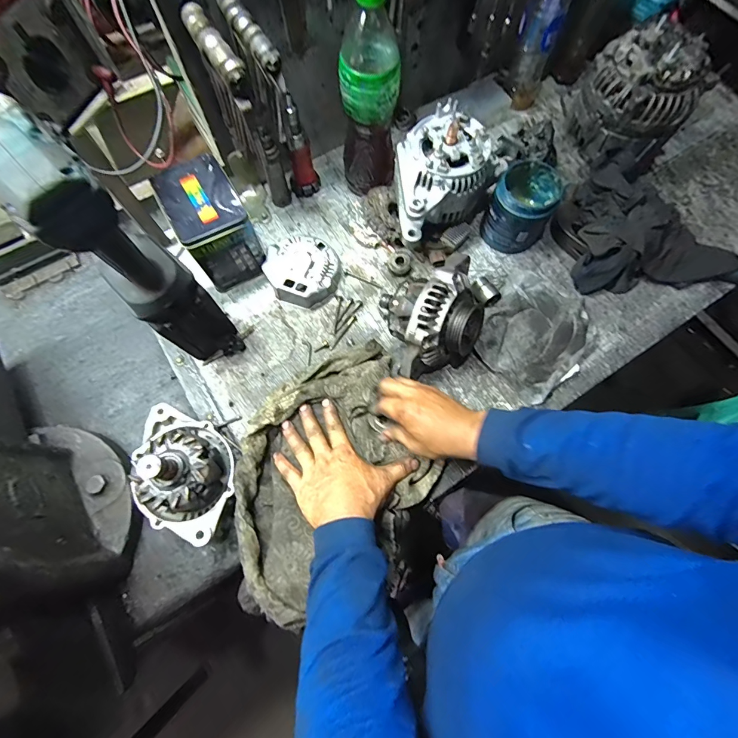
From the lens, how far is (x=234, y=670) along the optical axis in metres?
1.147

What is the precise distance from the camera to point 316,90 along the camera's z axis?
570 mm

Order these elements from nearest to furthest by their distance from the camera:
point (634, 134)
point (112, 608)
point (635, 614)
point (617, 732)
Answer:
1. point (617, 732)
2. point (635, 614)
3. point (112, 608)
4. point (634, 134)

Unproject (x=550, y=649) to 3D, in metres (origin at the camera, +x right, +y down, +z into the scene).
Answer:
(0.116, 0.180, 0.239)

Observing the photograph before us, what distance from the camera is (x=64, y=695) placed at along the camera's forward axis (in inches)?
13.85

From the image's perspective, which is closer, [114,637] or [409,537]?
[114,637]

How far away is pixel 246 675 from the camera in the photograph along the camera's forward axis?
1.158 metres

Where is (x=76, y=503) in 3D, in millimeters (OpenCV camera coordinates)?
(-369, 169, 472)

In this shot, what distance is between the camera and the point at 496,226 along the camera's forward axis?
572 mm

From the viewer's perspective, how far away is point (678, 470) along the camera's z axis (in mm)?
317

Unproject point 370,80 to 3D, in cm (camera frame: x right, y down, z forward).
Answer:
(0.2, -35.4, 45.8)

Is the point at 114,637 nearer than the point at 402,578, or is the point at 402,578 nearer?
the point at 114,637

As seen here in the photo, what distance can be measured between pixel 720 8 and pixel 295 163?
1451 mm

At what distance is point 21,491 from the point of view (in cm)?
40.4

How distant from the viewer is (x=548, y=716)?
0.211m

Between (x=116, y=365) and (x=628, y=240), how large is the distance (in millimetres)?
800

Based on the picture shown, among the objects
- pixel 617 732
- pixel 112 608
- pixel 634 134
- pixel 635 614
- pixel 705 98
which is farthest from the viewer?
pixel 705 98

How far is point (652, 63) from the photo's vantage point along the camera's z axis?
0.510 meters

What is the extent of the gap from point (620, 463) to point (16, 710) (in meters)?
0.514

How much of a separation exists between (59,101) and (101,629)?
55.2cm

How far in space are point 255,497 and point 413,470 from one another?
206 millimetres

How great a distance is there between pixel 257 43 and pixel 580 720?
0.598 meters

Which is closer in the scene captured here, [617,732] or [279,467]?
[617,732]
